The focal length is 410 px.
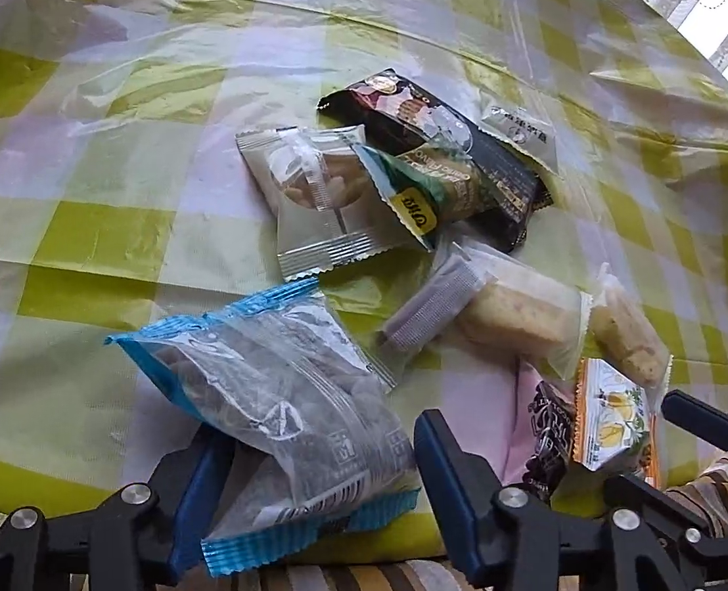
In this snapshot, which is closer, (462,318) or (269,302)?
(269,302)

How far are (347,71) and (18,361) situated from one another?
0.787 feet

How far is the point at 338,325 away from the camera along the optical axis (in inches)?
5.51

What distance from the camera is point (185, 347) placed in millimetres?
98

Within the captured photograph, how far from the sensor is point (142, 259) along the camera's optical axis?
138mm

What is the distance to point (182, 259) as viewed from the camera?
0.143 meters

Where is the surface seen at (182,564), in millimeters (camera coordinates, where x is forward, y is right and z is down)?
(61, -34, 53)

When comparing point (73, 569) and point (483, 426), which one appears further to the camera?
point (483, 426)

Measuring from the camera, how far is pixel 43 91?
0.155 m

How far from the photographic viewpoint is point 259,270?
0.496 ft

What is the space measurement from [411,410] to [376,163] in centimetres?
9.8

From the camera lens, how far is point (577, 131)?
1.012ft

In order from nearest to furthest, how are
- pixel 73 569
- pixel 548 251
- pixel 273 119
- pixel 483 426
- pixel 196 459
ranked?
pixel 73 569 < pixel 196 459 < pixel 483 426 < pixel 273 119 < pixel 548 251

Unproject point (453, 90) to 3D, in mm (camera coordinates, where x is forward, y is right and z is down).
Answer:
(262, 67, -147)

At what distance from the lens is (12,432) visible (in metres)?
0.093

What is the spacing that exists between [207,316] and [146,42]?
20.1 cm

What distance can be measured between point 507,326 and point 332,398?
0.297 ft

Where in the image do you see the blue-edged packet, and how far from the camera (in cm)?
(278,417), 9.5 cm
